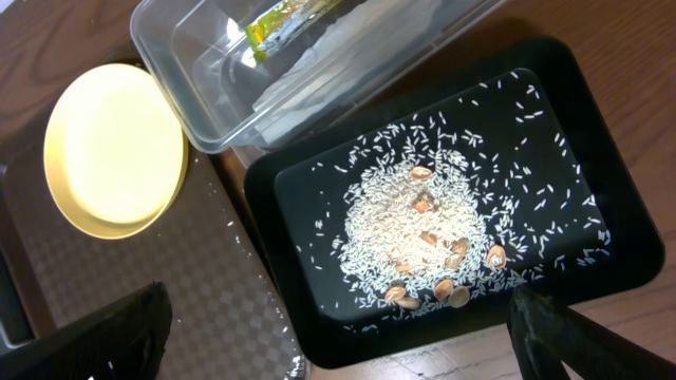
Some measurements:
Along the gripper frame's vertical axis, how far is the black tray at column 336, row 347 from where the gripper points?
down: 18.7 cm
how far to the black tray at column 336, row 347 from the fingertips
23.9 cm
